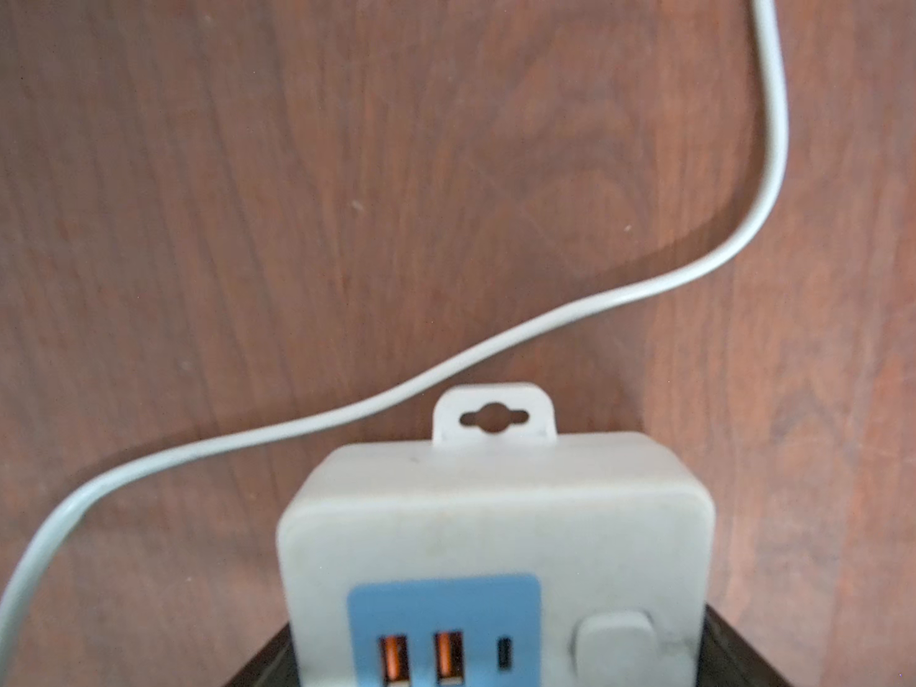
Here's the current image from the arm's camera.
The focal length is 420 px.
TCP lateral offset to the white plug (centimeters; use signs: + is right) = -0.2
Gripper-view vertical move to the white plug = up
